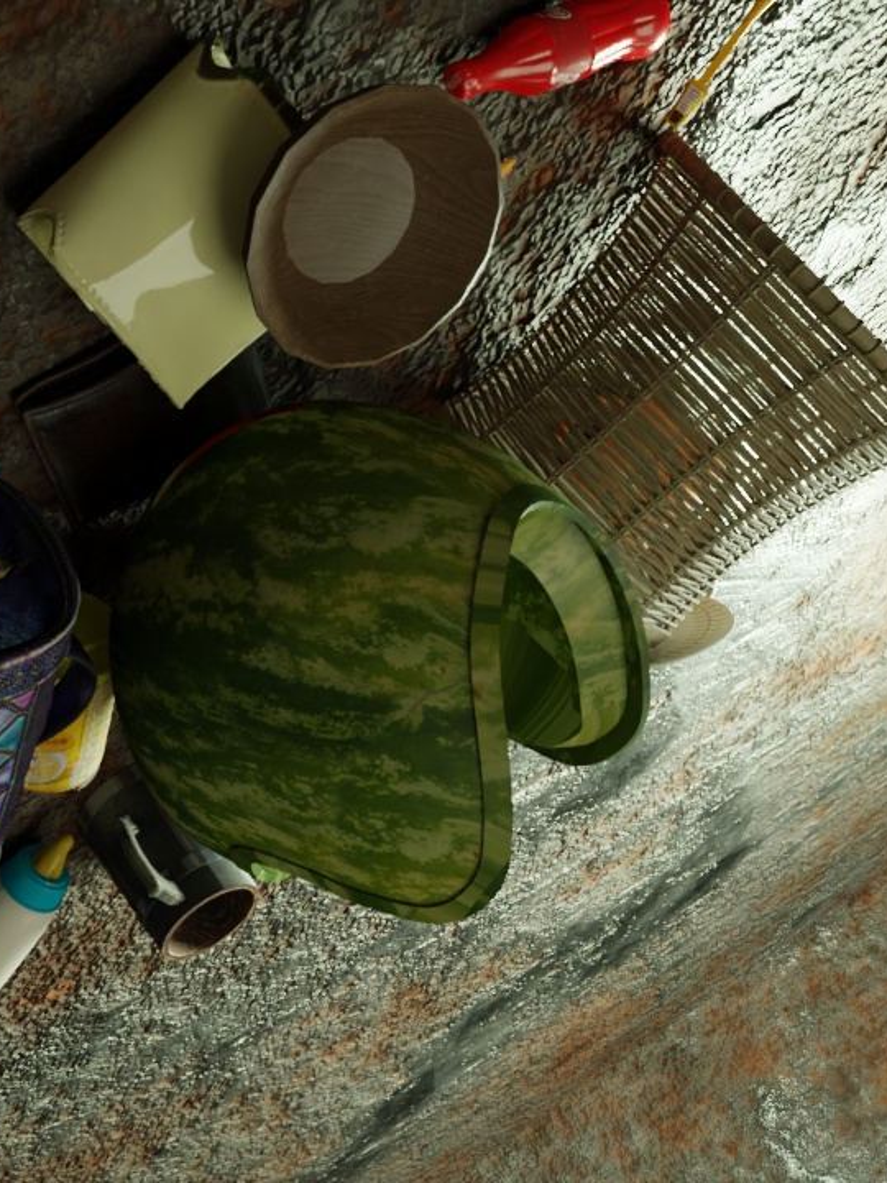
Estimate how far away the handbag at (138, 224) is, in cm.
63.2
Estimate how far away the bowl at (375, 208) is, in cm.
60.2
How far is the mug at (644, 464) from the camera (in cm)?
101.0
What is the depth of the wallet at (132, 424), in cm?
73.7
